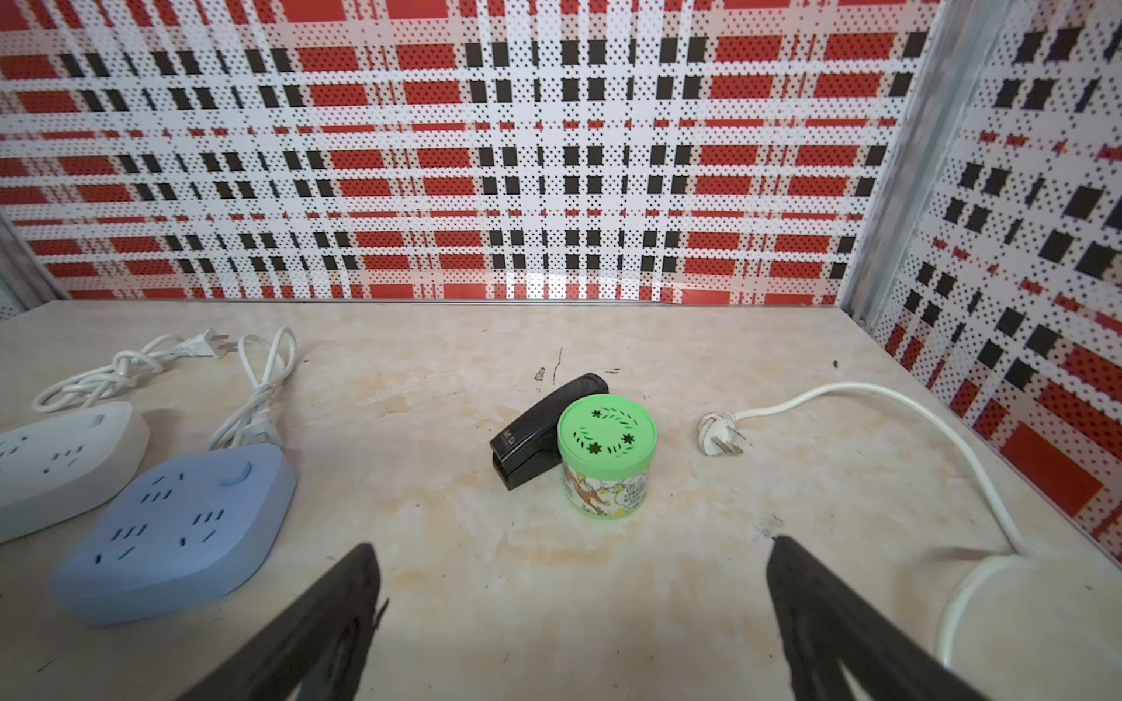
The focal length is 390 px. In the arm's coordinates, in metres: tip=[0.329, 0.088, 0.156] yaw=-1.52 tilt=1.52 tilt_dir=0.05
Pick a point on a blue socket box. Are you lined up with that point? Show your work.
Blue socket box: at (176, 527)
Where the gripper would land, going straight down: below the image
Gap right in the image ≈ -0.241 m
Gap up in the image ≈ 0.102 m
Image right, in the arm's axes = (cos(yaw), sin(yaw)) = (cos(-1.52), sin(-1.52)) = (0.051, -0.999)
Image up, in the arm's axes = (-sin(yaw), cos(yaw)) = (0.999, 0.051)
Move = gap right × image right + gap up × image up = -0.241 × (0.051, -0.999) + 0.102 × (0.999, 0.051) = (0.090, 0.246) m
New position = tip + move = (0.329, 0.088) + (0.090, 0.246) = (0.419, 0.334) m
Distance to move = √(0.090² + 0.246²) = 0.262 m
Lined up (within 0.02 m)? 0.262 ≥ 0.02, so no
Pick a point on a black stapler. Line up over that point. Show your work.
Black stapler: at (533, 437)
Where the gripper would land, going straight down: below the image
Gap right in the image ≈ -0.024 m
Gap up in the image ≈ 0.159 m
Image right, in the arm's axes = (cos(yaw), sin(yaw)) = (cos(-1.52), sin(-1.52)) = (0.051, -0.999)
Image up, in the arm's axes = (-sin(yaw), cos(yaw)) = (0.999, 0.051)
Move = gap right × image right + gap up × image up = -0.024 × (0.051, -0.999) + 0.159 × (0.999, 0.051) = (0.158, 0.032) m
New position = tip + move = (0.329, 0.088) + (0.158, 0.032) = (0.487, 0.120) m
Distance to move = √(0.158² + 0.032²) = 0.161 m
Lined up already (within 0.02 m)? 0.161 ≥ 0.02, so no
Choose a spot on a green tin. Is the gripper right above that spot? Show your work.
Green tin: at (606, 448)
Where the gripper would land, going straight down: below the image
Gap right in the image ≈ 0.027 m
Gap up in the image ≈ 0.134 m
Image right, in the arm's axes = (cos(yaw), sin(yaw)) = (cos(-1.52), sin(-1.52)) = (0.051, -0.999)
Image up, in the arm's axes = (-sin(yaw), cos(yaw)) = (0.999, 0.051)
Move = gap right × image right + gap up × image up = 0.027 × (0.051, -0.999) + 0.134 × (0.999, 0.051) = (0.135, -0.020) m
New position = tip + move = (0.329, 0.088) + (0.135, -0.020) = (0.464, 0.068) m
Distance to move = √(0.135² + (-0.020)²) = 0.136 m
Lined up (within 0.02 m)? 0.136 ≥ 0.02, so no
